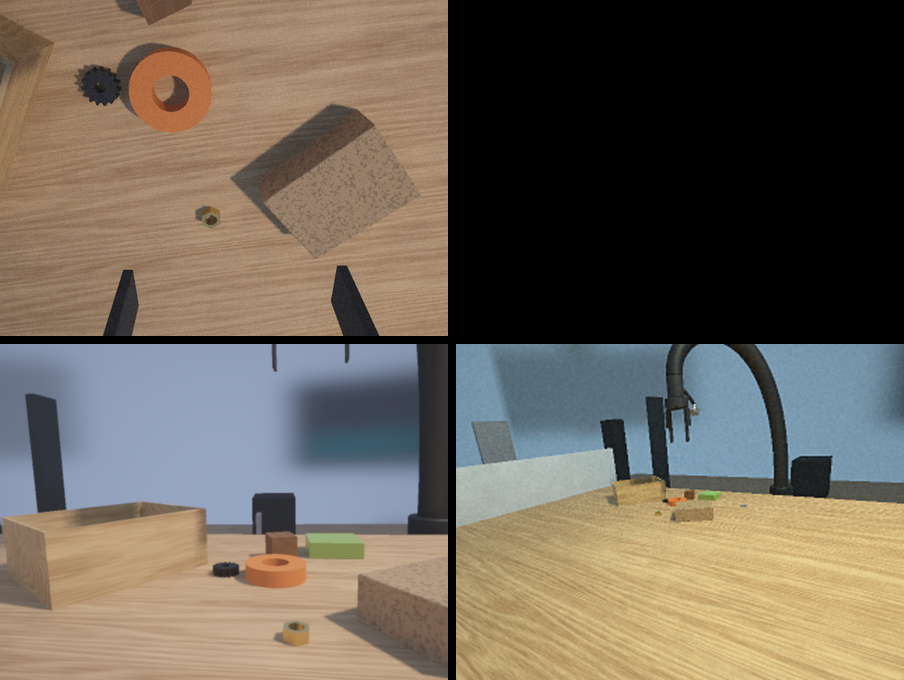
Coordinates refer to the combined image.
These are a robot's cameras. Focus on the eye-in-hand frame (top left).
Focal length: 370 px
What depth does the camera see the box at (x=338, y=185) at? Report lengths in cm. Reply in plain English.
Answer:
About 33.9 cm from the camera.
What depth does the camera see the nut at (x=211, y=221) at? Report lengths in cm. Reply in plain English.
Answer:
About 39.6 cm from the camera.
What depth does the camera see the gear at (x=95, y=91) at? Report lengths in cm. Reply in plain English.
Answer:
About 31.7 cm from the camera.
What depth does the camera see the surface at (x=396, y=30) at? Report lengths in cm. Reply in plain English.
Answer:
About 31.8 cm from the camera.
